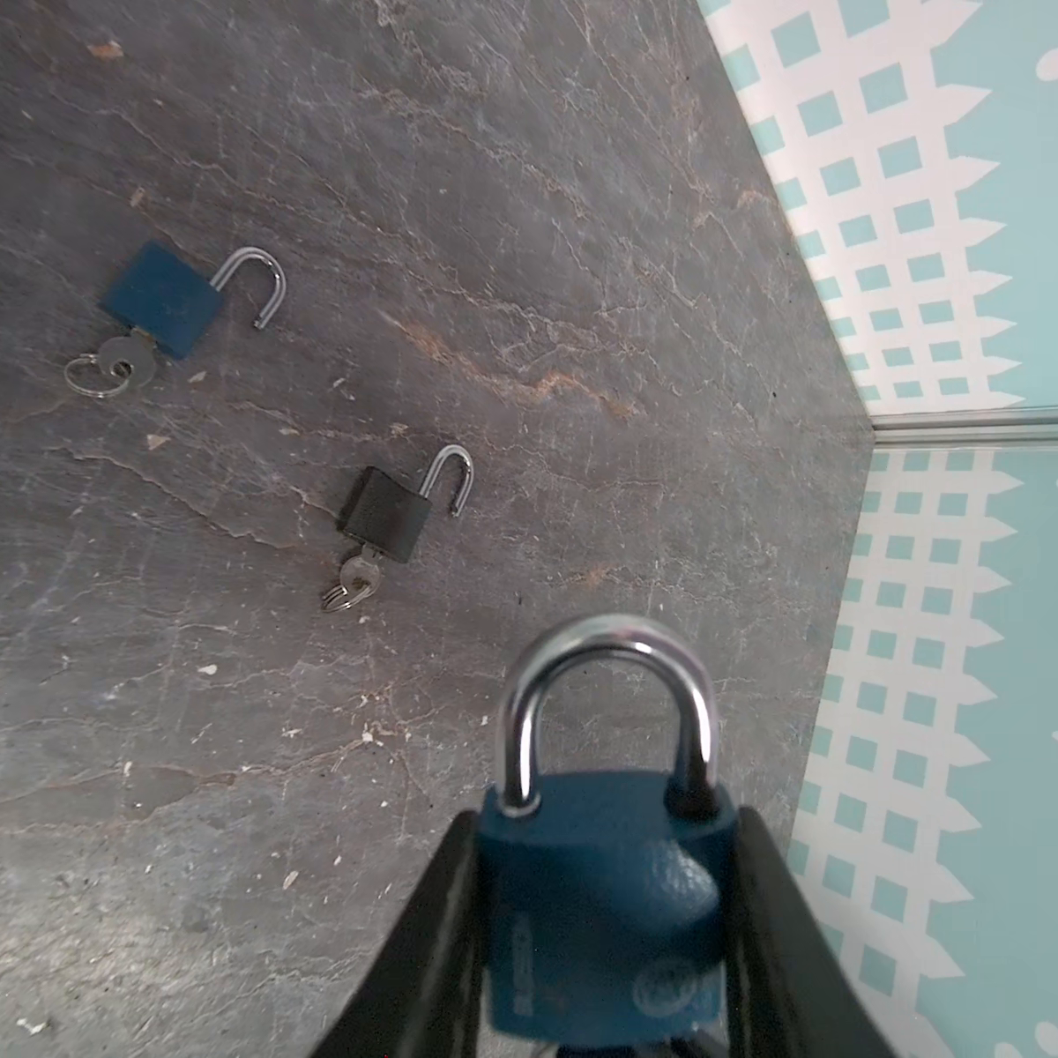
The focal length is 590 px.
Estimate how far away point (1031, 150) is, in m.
0.469
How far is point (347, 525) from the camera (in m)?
0.236
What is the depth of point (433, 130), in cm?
26.7
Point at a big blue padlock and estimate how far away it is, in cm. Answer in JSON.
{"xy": [606, 865], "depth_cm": 8.0}
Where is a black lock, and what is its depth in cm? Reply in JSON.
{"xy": [383, 516], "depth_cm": 24.6}
